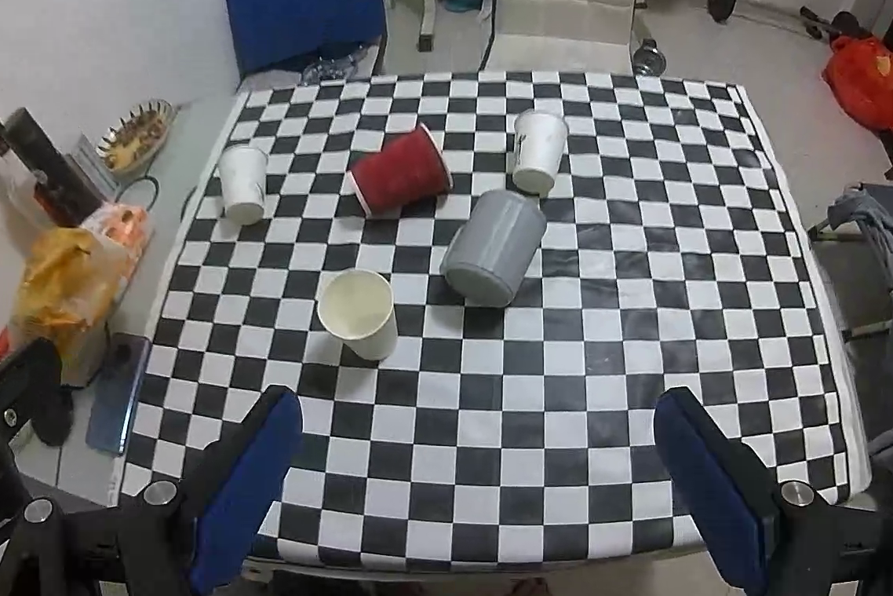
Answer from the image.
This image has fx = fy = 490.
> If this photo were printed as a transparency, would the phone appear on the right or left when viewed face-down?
Right.
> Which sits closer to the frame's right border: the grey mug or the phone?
The grey mug.
